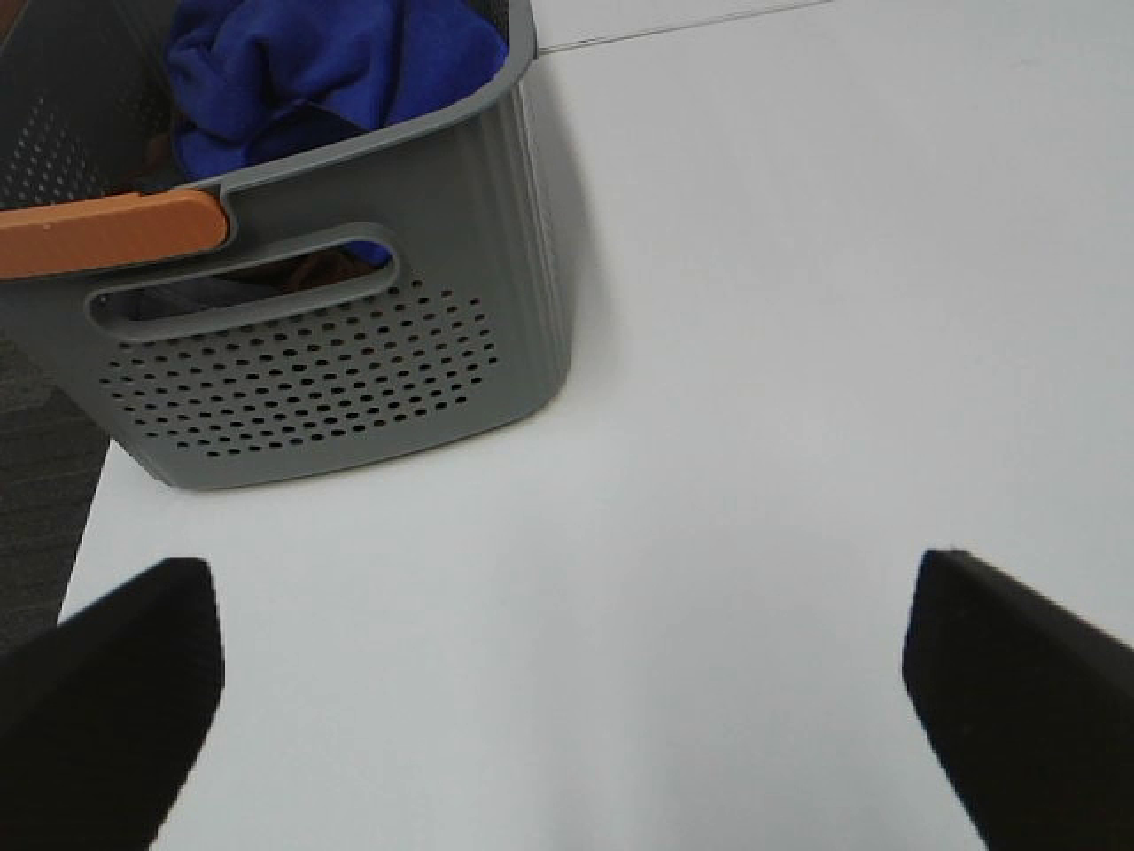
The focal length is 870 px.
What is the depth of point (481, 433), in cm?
45.4
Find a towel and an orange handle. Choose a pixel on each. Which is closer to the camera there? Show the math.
Towel: at (321, 73), depth ≈ 54.5 cm
Orange handle: at (107, 233), depth ≈ 30.0 cm
Compare the depths: 30.0 < 54.5
Closer to the camera: orange handle
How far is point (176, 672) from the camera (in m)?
0.107
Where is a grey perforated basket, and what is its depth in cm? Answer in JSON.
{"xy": [321, 373], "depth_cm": 38.6}
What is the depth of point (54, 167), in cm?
46.2
